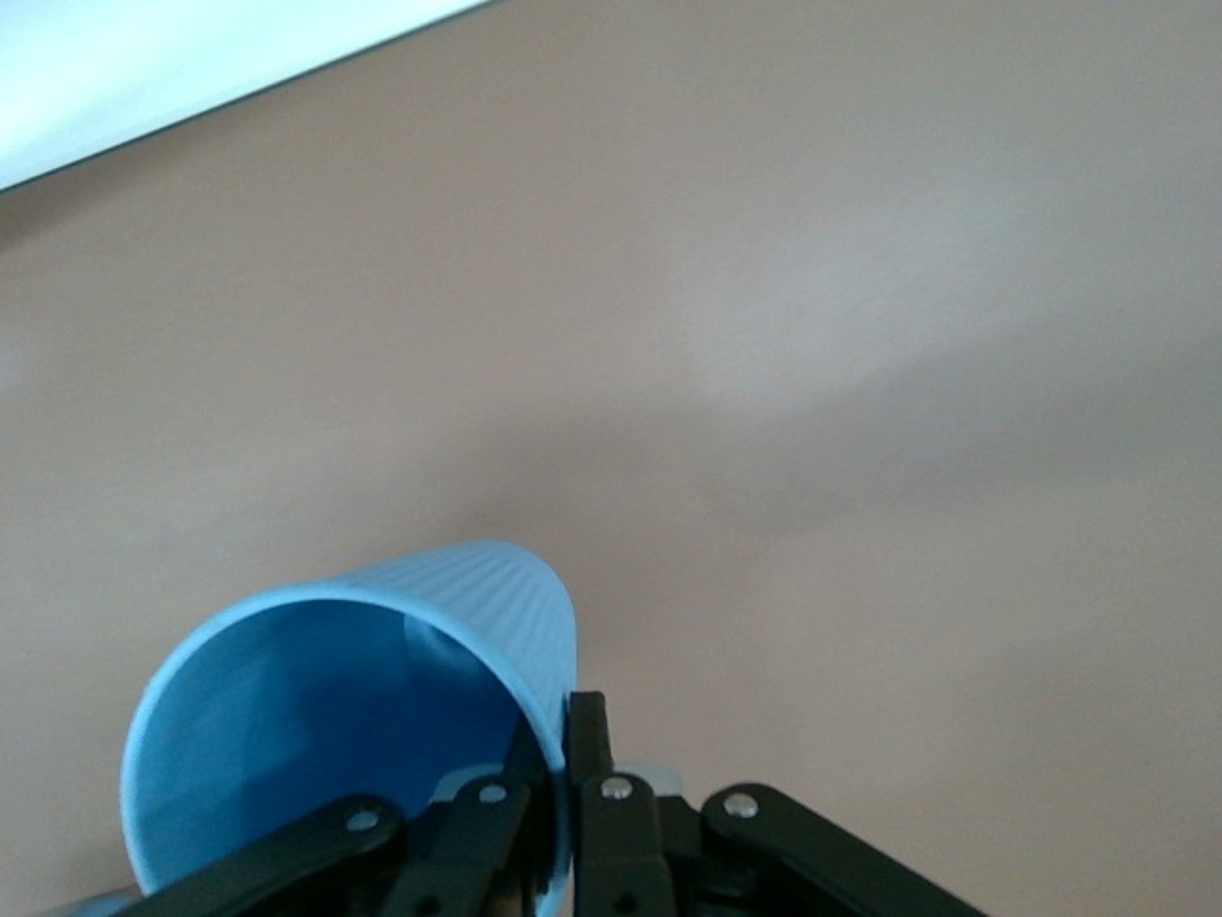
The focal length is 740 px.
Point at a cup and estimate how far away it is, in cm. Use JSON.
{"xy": [379, 679], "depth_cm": 21.4}
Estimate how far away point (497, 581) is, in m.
0.243
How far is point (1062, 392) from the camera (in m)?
0.366
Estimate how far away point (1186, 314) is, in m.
0.357
